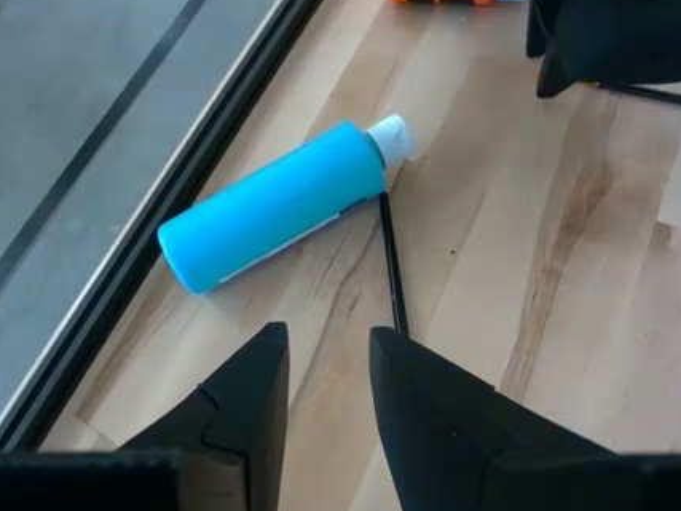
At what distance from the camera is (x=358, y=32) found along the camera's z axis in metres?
0.41

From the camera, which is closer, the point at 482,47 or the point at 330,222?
the point at 330,222

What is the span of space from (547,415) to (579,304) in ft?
0.20

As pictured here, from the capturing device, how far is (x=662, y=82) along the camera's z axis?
24.3 centimetres

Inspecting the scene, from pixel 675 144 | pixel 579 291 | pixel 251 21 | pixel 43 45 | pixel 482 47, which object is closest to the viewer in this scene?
pixel 579 291

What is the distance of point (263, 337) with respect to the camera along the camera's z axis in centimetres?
9.7

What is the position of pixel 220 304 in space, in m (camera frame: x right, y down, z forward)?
(-0.076, 0.031, 0.321)

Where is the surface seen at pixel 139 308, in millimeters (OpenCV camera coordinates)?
(-133, 35, 329)

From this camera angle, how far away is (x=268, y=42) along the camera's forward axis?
1.309ft

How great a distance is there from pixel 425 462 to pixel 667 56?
0.23 meters

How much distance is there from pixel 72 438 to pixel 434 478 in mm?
295

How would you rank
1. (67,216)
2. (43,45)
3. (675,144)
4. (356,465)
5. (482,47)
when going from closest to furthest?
(356,465) → (675,144) → (482,47) → (67,216) → (43,45)

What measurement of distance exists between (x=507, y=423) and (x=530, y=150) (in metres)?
0.29

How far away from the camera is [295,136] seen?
1.219 ft

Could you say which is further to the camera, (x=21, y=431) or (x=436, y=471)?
(x=21, y=431)

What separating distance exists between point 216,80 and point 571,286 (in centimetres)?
153.1

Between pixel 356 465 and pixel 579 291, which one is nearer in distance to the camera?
pixel 356 465

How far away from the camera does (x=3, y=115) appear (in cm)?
174.0

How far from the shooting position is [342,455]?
27.1 centimetres

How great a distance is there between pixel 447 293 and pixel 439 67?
0.563ft

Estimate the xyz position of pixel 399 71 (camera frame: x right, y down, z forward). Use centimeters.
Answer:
(4.2, -13.4, 38.1)

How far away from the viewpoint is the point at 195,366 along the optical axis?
30.5 centimetres

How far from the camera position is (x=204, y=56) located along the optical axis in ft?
5.49
